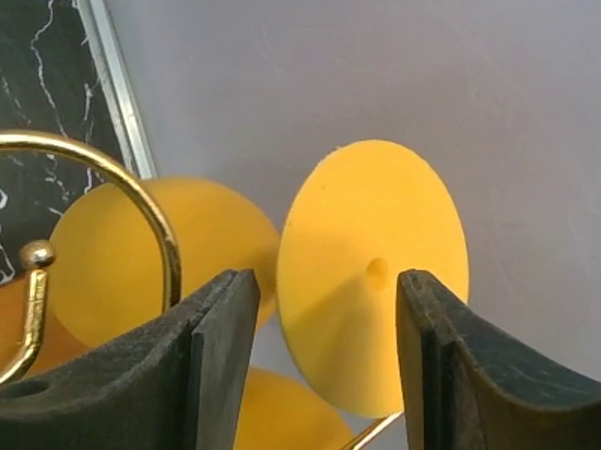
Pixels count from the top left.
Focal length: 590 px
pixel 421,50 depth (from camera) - 29 centimetres.
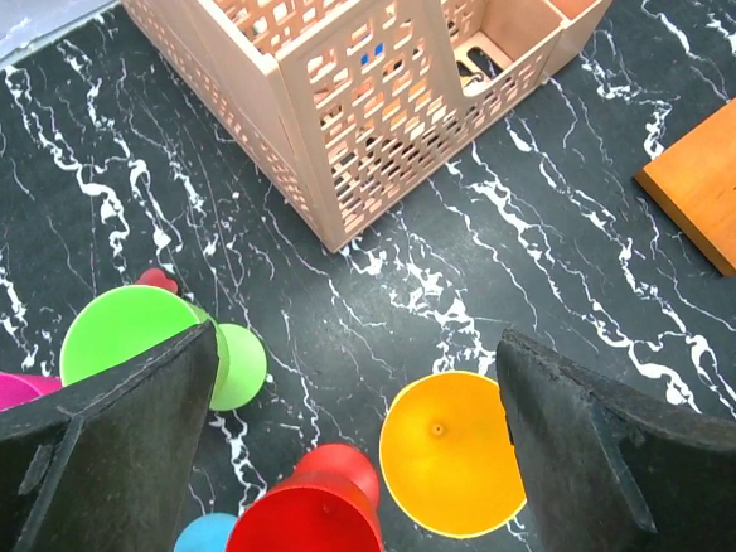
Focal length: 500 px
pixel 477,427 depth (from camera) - 34 centimetres.
